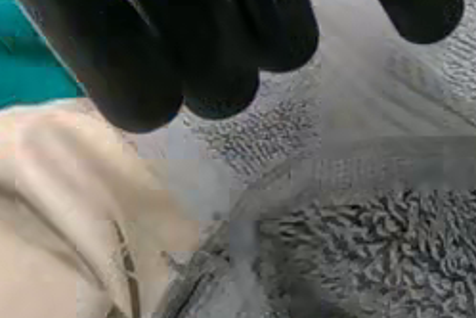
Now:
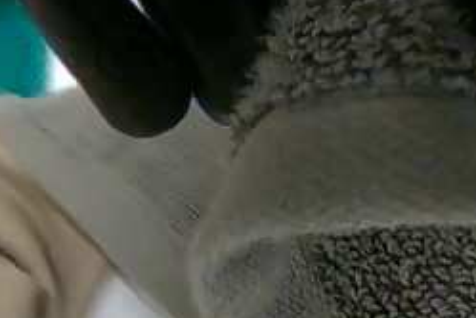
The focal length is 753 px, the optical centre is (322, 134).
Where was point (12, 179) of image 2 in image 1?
[104, 179]
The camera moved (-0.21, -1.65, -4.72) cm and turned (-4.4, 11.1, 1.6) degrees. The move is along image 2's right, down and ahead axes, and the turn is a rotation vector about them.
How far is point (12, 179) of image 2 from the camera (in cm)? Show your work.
Match in image 1: (104, 179)
Lens distortion: small
With the camera's turn undone = (104, 179) rotated by (4.4, -11.1, -1.6) degrees = (-64, 131)
Parallax in x = -64 − 12 = -76 px
Pixels from centre = -64 − 322 = -386 px
Depth = (focal length × move right − pixels from centre × move ahead) ÷ parallax = (753 × (-0.21) − (-386) × (-4.72)) ÷ (-76) = (-158.13 − 1821.92) ÷ (-76) = -1980.05 ÷ (-76) = 26.1 cm
